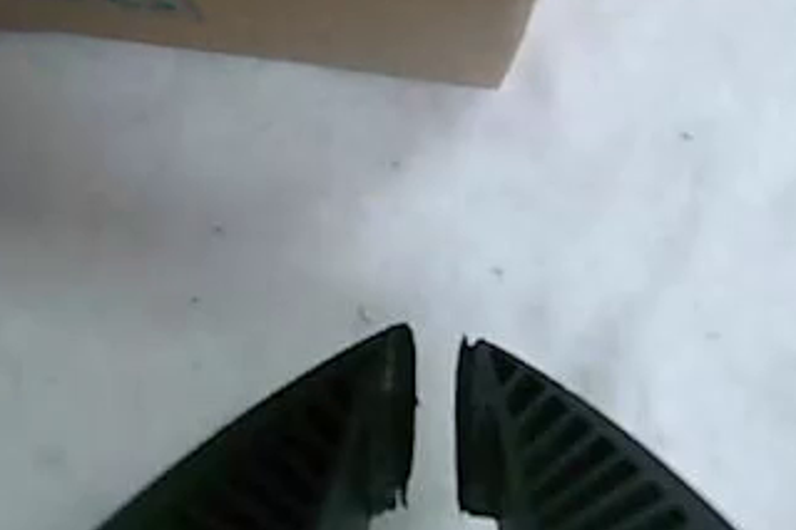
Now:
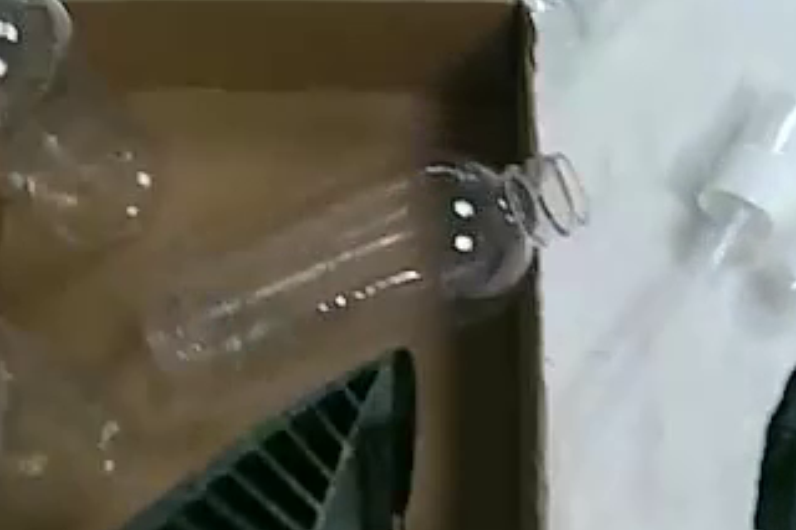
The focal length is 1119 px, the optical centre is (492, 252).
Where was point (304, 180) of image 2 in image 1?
out of view
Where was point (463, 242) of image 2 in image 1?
out of view
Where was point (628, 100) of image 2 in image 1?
out of view
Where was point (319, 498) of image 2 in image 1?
on the gripper
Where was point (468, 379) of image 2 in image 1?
out of view
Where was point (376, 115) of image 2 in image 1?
out of view
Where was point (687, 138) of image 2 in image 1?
out of view
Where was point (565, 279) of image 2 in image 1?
out of view
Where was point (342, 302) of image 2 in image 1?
out of view
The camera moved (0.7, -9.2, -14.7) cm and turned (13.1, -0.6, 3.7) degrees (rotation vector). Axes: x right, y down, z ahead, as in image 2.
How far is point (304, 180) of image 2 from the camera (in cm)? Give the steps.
Same point in image 1: out of view, so can't triangulate
Depth by eye ≈ 33.2 cm
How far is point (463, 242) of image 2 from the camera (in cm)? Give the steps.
Same point in image 1: out of view, so can't triangulate
Depth by eye ≈ 32.4 cm
